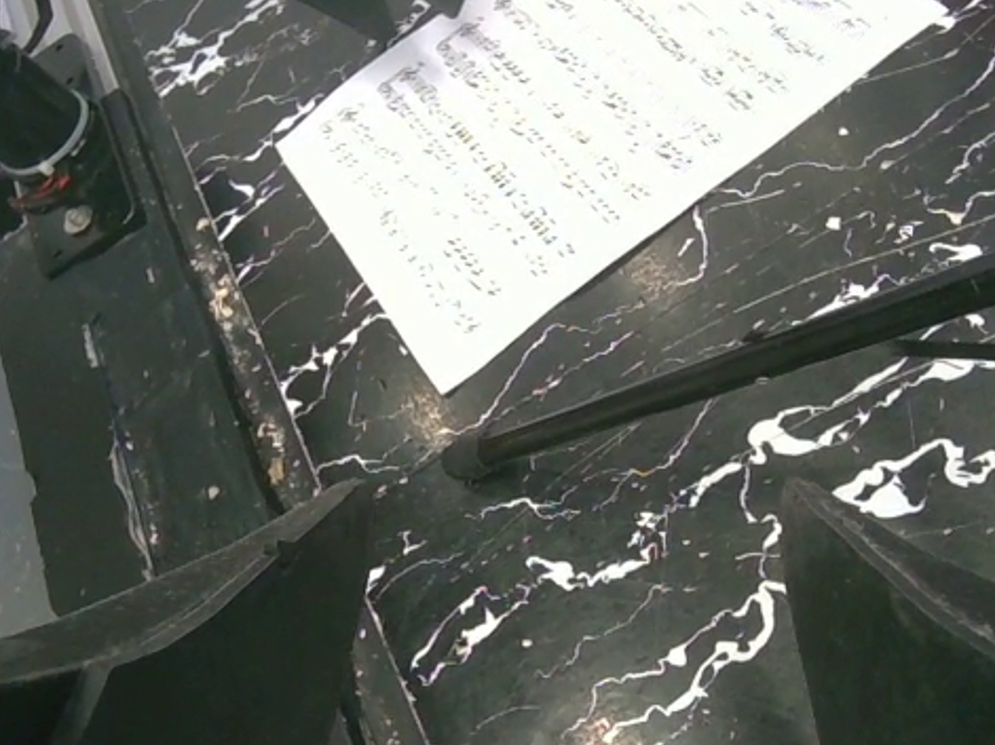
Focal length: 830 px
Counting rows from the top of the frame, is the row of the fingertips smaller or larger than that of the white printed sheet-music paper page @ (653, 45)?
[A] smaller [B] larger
[B]

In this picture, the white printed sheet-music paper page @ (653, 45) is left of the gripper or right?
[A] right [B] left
[A]

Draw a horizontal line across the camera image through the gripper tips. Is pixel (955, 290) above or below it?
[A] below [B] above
[B]

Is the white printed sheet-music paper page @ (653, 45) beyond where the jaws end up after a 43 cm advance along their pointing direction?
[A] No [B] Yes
[A]

